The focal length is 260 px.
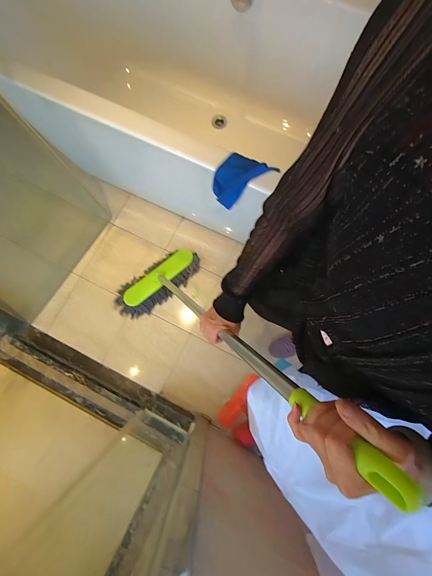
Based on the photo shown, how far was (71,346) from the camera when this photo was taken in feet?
4.066

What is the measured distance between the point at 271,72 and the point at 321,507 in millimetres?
1391

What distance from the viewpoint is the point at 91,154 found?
1115 mm

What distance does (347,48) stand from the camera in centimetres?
91.9

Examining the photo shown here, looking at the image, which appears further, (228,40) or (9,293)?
(9,293)

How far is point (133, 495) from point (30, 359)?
831mm

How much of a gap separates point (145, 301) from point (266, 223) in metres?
0.939

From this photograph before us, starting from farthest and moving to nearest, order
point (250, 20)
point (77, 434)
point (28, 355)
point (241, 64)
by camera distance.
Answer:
1. point (77, 434)
2. point (28, 355)
3. point (241, 64)
4. point (250, 20)

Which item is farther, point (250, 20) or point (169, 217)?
point (169, 217)

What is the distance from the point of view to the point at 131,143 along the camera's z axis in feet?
3.085

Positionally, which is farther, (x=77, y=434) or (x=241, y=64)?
(x=77, y=434)

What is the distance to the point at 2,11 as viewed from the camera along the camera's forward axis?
3.417 ft

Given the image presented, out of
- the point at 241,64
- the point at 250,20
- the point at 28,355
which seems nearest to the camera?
the point at 250,20

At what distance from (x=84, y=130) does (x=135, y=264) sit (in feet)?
1.909

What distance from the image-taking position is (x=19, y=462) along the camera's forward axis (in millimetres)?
1317

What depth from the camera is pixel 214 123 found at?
1.263m

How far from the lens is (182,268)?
1.256 m

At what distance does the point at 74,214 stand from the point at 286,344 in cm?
126.6

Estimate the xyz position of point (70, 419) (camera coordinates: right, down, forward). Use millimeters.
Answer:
(-750, 676, 1366)

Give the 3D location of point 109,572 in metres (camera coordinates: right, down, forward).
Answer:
(-0.435, 1.166, 1.084)

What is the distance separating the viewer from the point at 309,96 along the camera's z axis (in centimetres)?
108.9

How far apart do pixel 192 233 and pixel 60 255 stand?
2.391 ft

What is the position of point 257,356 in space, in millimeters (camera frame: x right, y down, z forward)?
(66, 106, 414)
